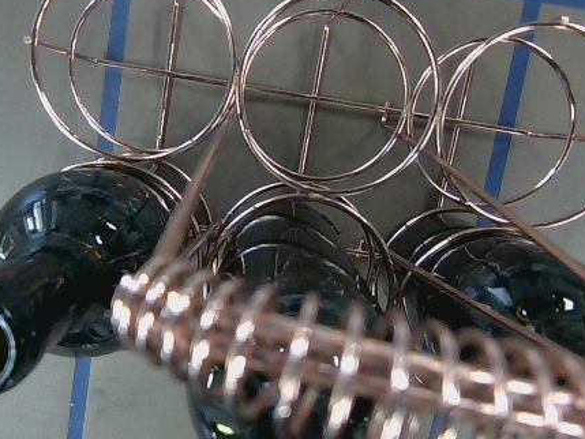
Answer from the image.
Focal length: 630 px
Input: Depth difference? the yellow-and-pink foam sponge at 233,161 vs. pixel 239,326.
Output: I can't tell, because I don't see any yellow-and-pink foam sponge.
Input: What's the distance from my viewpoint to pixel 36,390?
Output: The estimated depth of pixel 36,390 from the camera is 40.4 centimeters.
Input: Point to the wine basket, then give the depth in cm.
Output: 321,82, 37.8 centimeters
